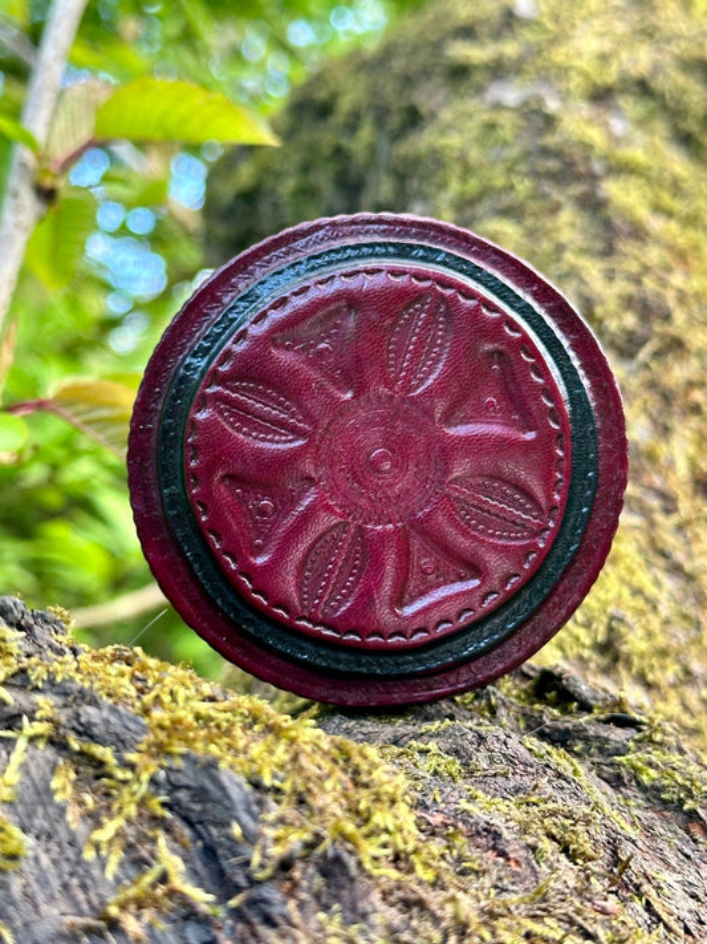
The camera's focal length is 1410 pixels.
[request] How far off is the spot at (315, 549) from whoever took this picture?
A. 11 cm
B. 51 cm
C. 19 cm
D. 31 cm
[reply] D
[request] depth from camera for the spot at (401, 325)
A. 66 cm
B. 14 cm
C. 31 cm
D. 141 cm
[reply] C
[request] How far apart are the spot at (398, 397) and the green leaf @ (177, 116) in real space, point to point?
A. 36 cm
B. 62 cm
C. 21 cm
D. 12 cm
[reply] D
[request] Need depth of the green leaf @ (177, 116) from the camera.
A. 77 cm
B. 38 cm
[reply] B
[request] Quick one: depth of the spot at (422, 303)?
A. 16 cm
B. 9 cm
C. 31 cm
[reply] C
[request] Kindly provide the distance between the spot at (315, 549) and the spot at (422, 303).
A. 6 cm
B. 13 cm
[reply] A
